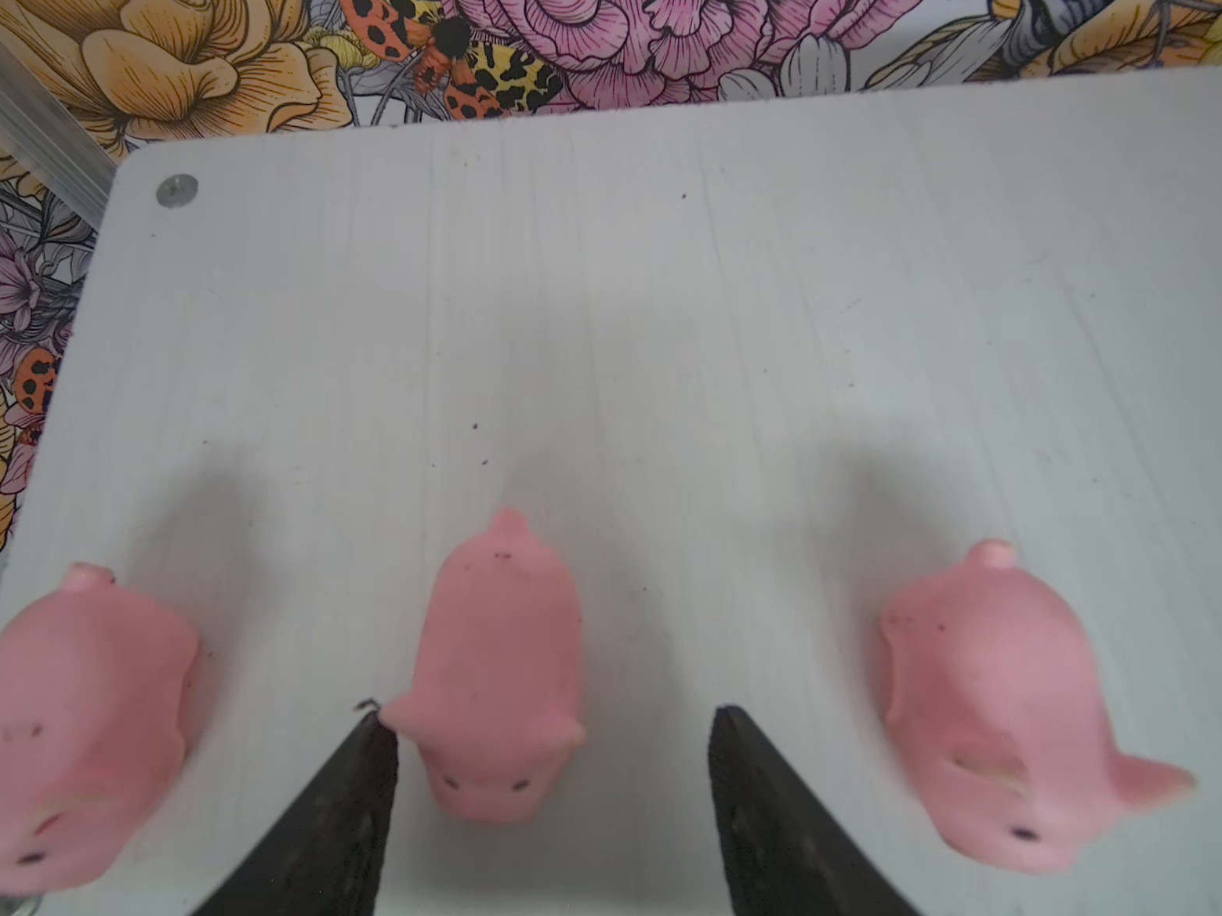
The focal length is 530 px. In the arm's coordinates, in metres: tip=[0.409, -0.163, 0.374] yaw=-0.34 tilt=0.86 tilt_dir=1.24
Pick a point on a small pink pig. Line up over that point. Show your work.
Small pink pig: pixel (1022, 777)
Where the gripper would land: (552, 746)
Error right in the image ≈ 0.073 m
Error up in the image ≈ -0.004 m
Image right, in the arm's axes = (cos(yaw), sin(yaw)) = (cos(-0.34), sin(-0.34)) = (0.943, -0.333)
Image up, in the arm's axes = (-sin(yaw), cos(yaw)) = (0.333, 0.943)
Move = error right × image right + error up × image up = 0.073 × (0.943, -0.333) + (-0.004) × (0.333, 0.943) = (0.068, -0.028) m
Goal = tip + move = (0.409, -0.163) + (0.068, -0.028) = (0.477, -0.191) m
Distance to move = √(0.068² + (-0.028)²) = 0.074 m
Lined up to begin with (within 0.02 m)? 0.074 ≥ 0.02, so no
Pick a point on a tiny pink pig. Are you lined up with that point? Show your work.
Tiny pink pig: pixel (60, 764)
Where the gripper would land: (552, 746)
Error right in the image ≈ -0.079 m
Error up in the image ≈ -0.001 m
Image right, in the arm's axes = (cos(yaw), sin(yaw)) = (cos(-0.34), sin(-0.34)) = (0.943, -0.333)
Image up, in the arm's axes = (-sin(yaw), cos(yaw)) = (0.333, 0.943)
Move = error right × image right + error up × image up = -0.079 × (0.943, -0.333) + (-0.001) × (0.333, 0.943) = (-0.075, 0.025) m
Goal = tip + move = (0.409, -0.163) + (-0.075, 0.025) = (0.334, -0.138) m
Distance to move = √((-0.075)² + 0.025²) = 0.079 m
Lined up (within 0.02 m)? 0.079 ≥ 0.02, so no
